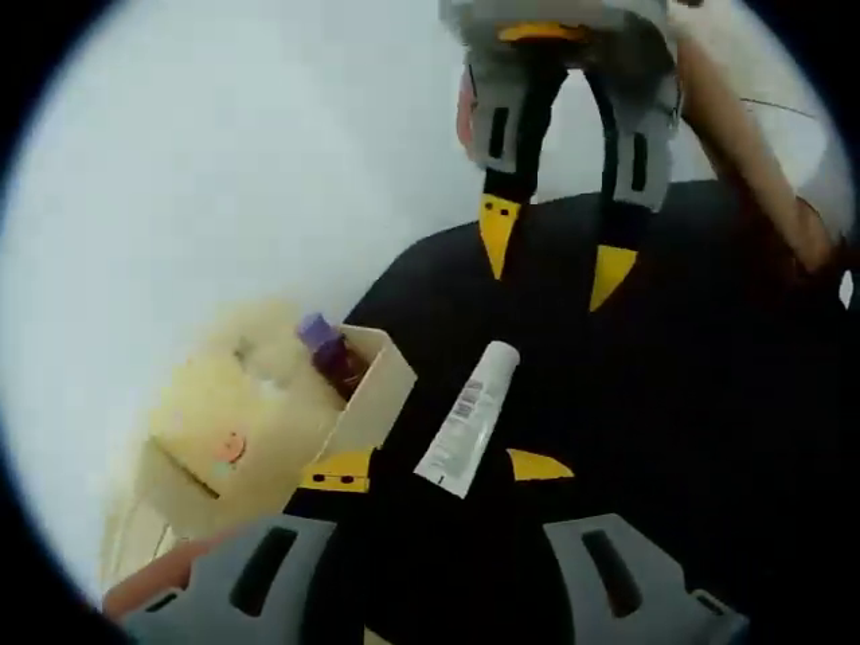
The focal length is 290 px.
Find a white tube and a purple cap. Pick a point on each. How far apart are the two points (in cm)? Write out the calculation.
White tube: at (449, 462), depth ≈ 18.4 cm
Purple cap: at (315, 332), depth ≈ 20.9 cm
Gap across the image ≈ 13.9 cm
Depth gap = 20.9 - 18.4 = 2.5 cm
Straight-line distance = √(gap across the image² + depth gap²) = √(13.9² + 2.5²) = 14.1 cm
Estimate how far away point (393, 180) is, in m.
0.52
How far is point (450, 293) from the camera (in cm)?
36.8
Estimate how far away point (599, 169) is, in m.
0.36
